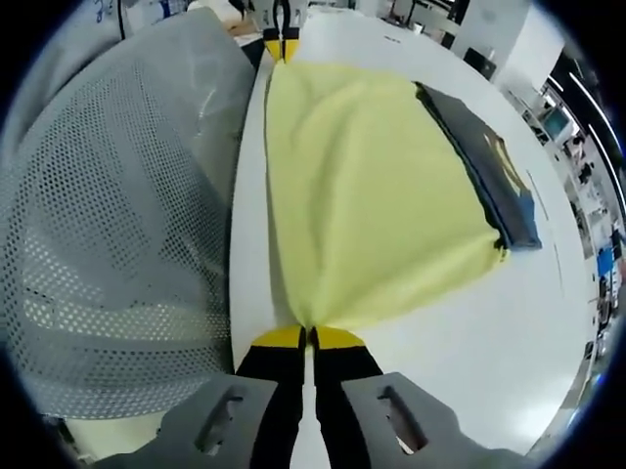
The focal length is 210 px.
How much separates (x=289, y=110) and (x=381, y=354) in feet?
0.829

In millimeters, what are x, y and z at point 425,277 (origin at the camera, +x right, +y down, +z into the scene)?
(91, 33, 140)

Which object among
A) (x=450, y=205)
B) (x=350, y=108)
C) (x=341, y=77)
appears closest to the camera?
(x=450, y=205)

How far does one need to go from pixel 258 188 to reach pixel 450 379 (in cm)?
23.7

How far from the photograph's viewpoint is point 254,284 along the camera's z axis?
13.7 cm

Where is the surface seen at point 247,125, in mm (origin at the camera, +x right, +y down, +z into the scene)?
(-65, -119, 195)

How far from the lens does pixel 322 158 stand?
0.584 feet

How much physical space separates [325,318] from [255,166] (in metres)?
0.137

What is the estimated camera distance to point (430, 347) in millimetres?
126

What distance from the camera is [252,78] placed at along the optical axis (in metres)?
0.252

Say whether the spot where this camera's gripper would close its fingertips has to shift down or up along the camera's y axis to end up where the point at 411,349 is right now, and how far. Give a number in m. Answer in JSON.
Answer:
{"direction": "down", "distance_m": 0.031}

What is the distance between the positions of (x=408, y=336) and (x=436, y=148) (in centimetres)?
21.8

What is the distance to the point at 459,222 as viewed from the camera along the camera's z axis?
16.7 centimetres

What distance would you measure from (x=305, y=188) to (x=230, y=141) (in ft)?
0.369

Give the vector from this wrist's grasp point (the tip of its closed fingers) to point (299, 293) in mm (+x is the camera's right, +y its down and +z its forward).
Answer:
(-17, -16, 8)

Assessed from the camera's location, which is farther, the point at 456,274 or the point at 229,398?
the point at 456,274

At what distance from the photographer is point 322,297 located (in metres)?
0.134

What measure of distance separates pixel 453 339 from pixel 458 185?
0.541ft

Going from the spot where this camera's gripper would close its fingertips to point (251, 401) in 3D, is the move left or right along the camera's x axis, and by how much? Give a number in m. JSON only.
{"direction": "left", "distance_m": 0.029}

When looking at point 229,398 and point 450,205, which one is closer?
point 229,398

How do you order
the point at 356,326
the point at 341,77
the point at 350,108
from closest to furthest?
the point at 356,326, the point at 350,108, the point at 341,77

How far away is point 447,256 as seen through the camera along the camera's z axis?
147mm

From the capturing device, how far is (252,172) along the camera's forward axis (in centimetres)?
17.1

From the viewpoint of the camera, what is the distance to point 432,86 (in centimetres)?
30.0

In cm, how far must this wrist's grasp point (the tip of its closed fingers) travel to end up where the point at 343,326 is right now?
1.4

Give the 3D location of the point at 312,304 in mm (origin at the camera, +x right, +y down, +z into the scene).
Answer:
(3, 46, 132)

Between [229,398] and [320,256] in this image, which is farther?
[320,256]
